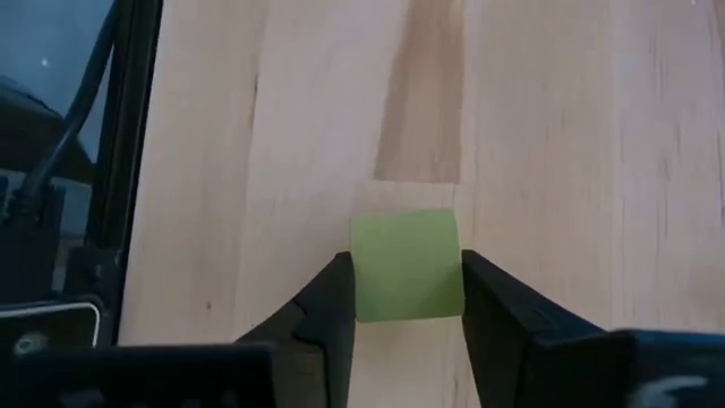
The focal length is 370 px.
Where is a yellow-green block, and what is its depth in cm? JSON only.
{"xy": [403, 243], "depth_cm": 10.0}
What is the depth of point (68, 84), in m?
0.158
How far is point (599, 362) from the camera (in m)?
0.045
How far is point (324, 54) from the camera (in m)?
0.141
